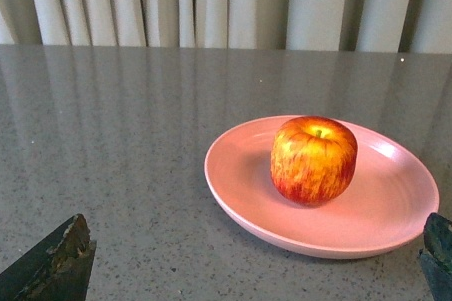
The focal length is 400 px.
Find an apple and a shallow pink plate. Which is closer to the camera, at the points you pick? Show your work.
Apple: at (315, 149), depth ~ 30.0 cm
Shallow pink plate: at (381, 212), depth ~ 33.0 cm
Comparison: 30.0 < 33.0
Answer: apple
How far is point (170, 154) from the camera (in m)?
0.413
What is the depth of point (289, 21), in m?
0.722
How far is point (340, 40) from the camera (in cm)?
73.7
